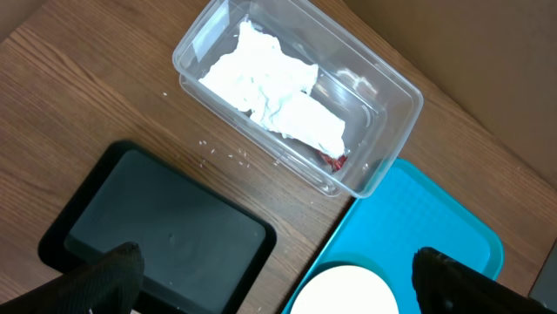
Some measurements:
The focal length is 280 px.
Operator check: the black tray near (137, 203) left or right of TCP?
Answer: left
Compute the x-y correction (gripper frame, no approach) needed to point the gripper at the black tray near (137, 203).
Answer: left: 20.9 centimetres and down: 17.0 centimetres
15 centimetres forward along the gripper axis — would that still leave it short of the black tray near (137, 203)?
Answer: yes
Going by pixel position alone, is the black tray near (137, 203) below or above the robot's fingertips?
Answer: above
